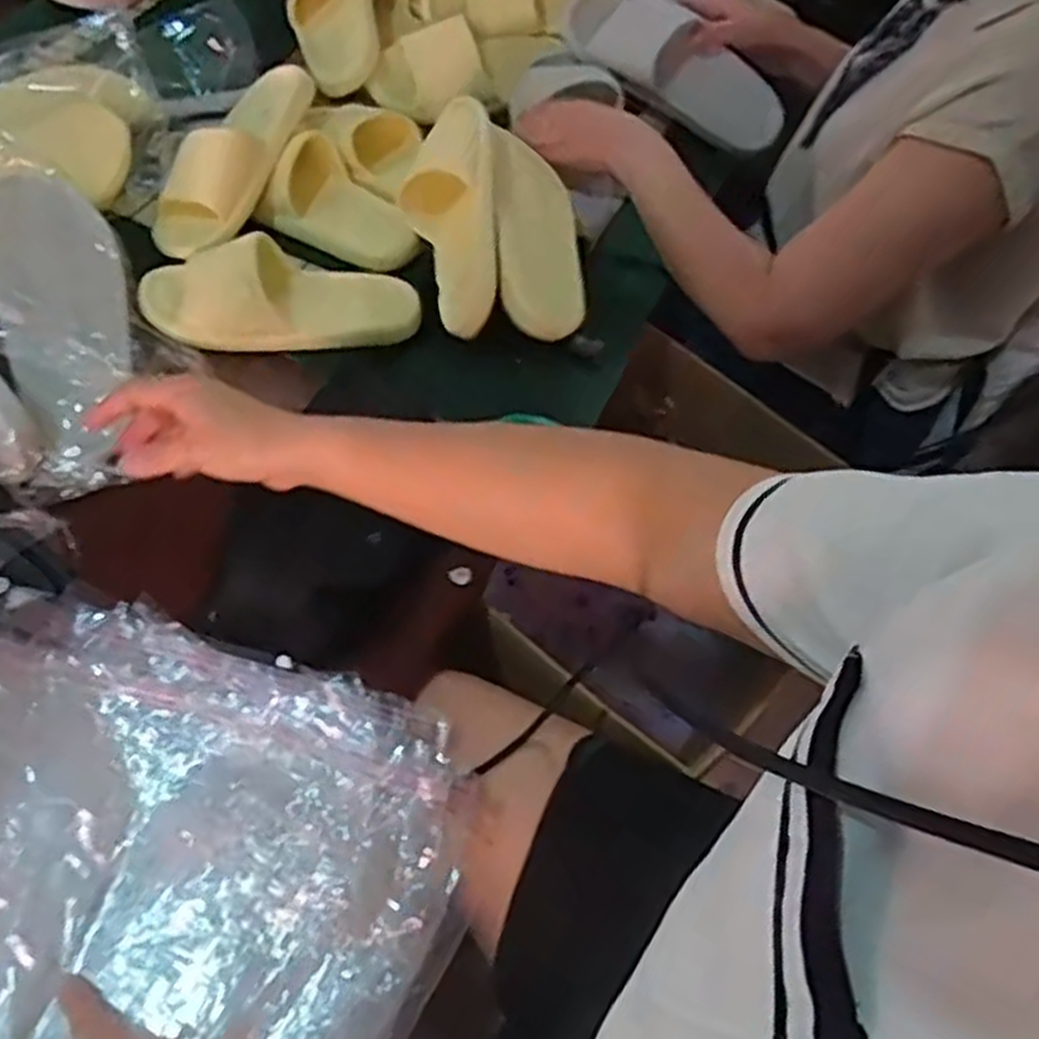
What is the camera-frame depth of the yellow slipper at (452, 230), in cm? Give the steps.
Edge pixels: (453, 99), (463, 339)
Physical size across the view ≈ 22.1 cm
Apparent size = sqrt((463 - 453)^2 + (339 - 99)^2) = 240 px
Focal length ≈ 880 px
Depth = focal length * physical size / apparent size = 880 * 22.1 / 240 = 81.0 cm
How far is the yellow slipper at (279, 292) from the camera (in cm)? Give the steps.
Edge pixels: (136, 292), (418, 293)
Physical size across the view ≈ 25.2 cm
Apparent size = sqrt((418 - 136)^2 + (293 - 292)^2) = 282 px
Depth = focal length * physical size / apparent size = 880 * 25.2 / 282 = 78.6 cm
